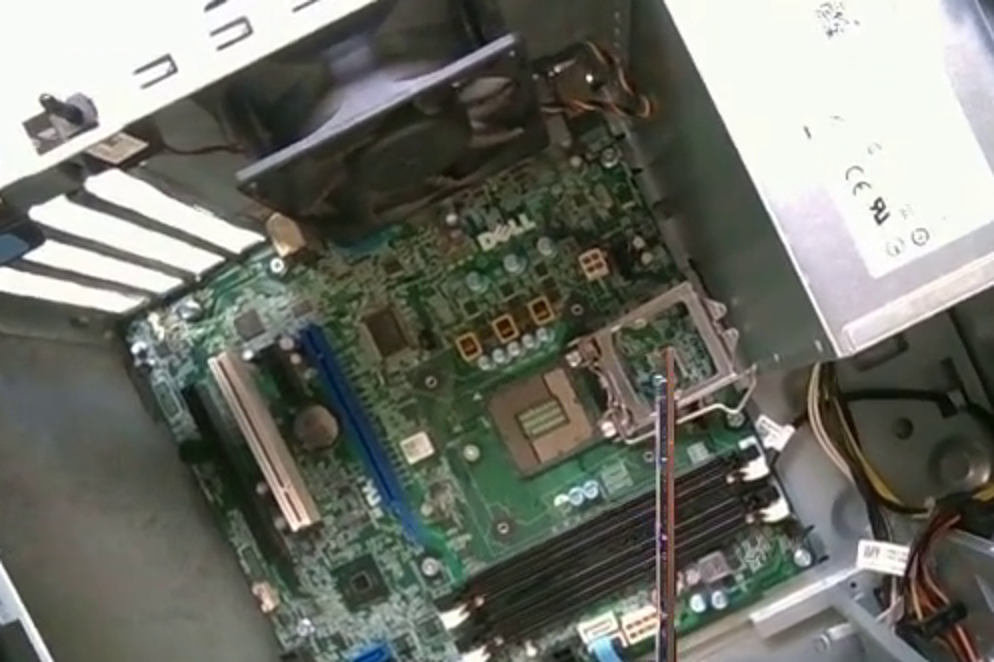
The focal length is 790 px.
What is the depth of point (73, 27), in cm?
36.6
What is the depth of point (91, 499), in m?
0.302
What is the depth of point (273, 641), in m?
0.369
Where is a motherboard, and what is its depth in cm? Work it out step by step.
Position in the image: (407, 415)
Endpoints: (237, 554), (727, 332)
Apparent size = sqrt((727 - 237)^2 + (554 - 332)^2) = 538 px
Physical size ≈ 24.8 cm
Distance from the camera = focal length * physical size / apparent size = 790 * 24.8 / 538 = 36.4 cm
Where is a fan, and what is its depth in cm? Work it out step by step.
Position in the image: (373, 121)
Endpoints: (239, 187), (521, 46)
Apparent size = sqrt((521 - 239)^2 + (187 - 46)^2) = 315 px
Physical size ≈ 8.9 cm
Distance from the camera = focal length * physical size / apparent size = 790 * 8.9 / 315 = 22.3 cm
